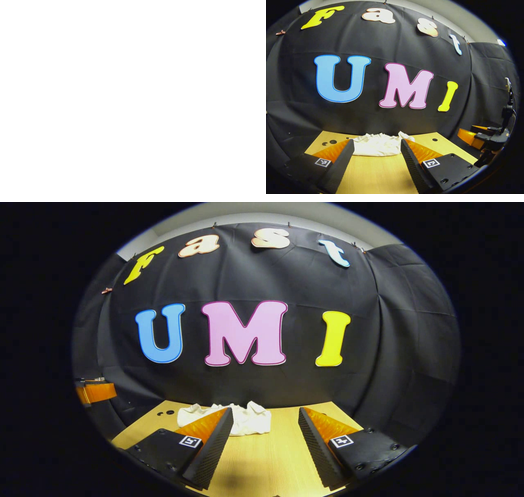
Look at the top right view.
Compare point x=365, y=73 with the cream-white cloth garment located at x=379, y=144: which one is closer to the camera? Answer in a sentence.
Comparing how far point x=365, y=73 and the cream-white cloth garment located at x=379, y=144 are from the camera, the nearer is point x=365, y=73.
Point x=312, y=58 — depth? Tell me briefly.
The depth of point x=312, y=58 is 0.345 meters.
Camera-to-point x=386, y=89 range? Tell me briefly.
Point x=386, y=89 is at a depth of 0.541 meters.
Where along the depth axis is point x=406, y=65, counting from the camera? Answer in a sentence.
From where the picture was taken, point x=406, y=65 is about 0.536 meters away.
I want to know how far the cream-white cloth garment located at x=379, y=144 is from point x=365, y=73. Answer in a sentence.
distance from the cream-white cloth garment located at x=379, y=144 to point x=365, y=73 is roughly 0.529 meters
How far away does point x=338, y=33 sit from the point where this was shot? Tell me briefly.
Point x=338, y=33 appears at a camera distance of 0.358 meters.
